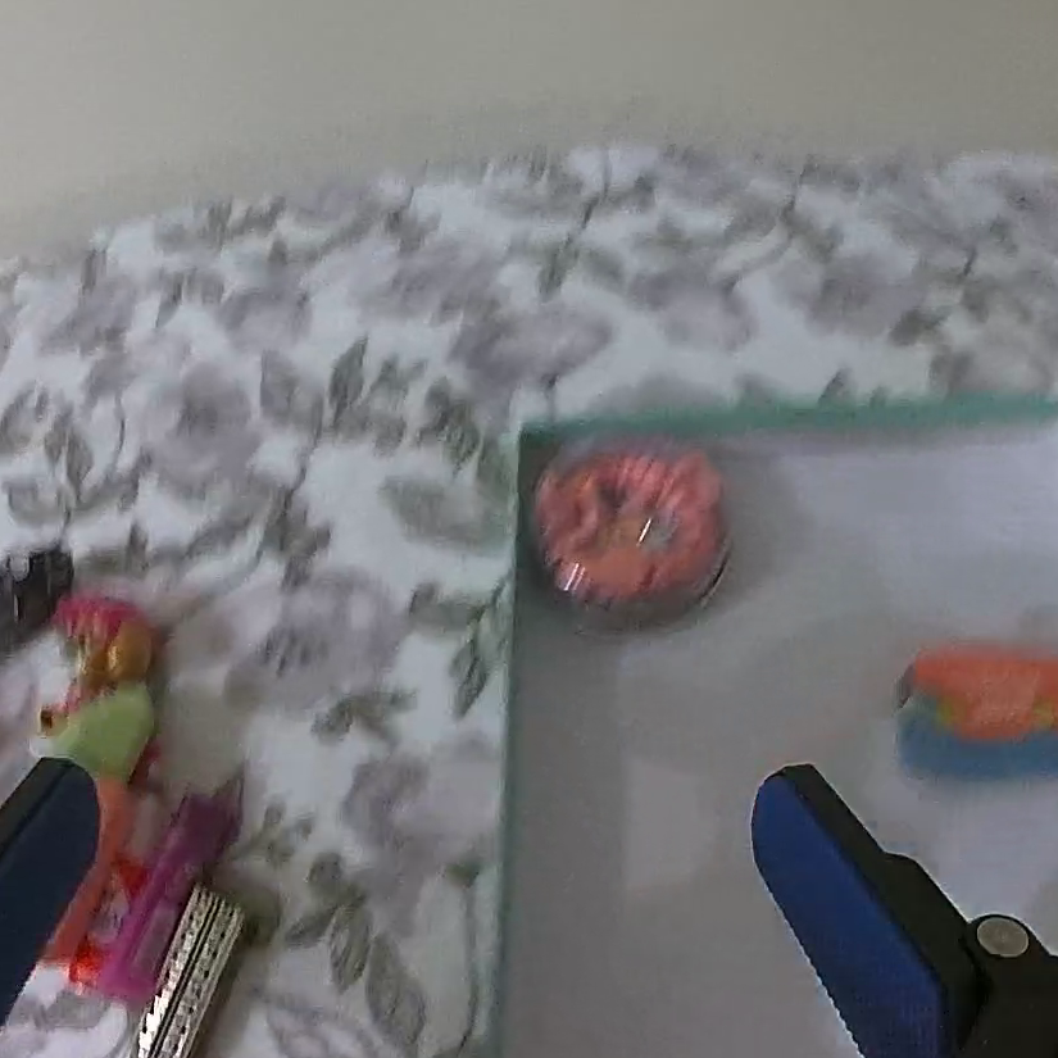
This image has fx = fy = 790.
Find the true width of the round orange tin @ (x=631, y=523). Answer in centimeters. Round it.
6
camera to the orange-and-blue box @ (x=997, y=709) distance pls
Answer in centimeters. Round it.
19
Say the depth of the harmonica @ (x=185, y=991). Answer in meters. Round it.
0.21
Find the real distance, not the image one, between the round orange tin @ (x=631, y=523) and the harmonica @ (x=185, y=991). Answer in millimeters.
211
